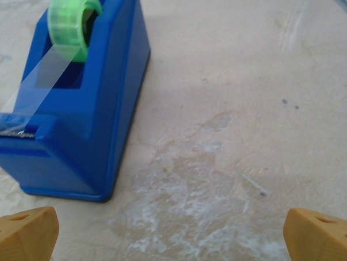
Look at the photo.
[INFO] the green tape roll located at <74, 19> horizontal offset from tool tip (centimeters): left by 5.7
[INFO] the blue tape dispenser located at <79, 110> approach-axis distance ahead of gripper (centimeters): 4.8
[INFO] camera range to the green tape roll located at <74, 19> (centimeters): 12.9
